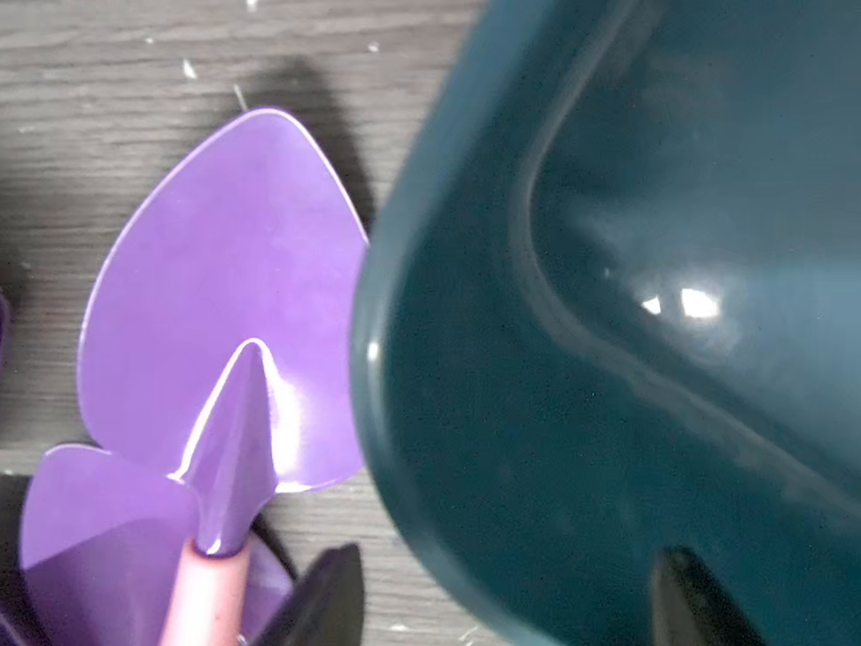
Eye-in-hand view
**Question:** If the image were mistakenly rotated 180 degrees, which side of centre would the purple blade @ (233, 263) land on, right or left?
**Answer:** right

**Question:** If the purple shovel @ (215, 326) slid straight toward the gripper, which way would it move across this image, right or left?
**Answer:** right

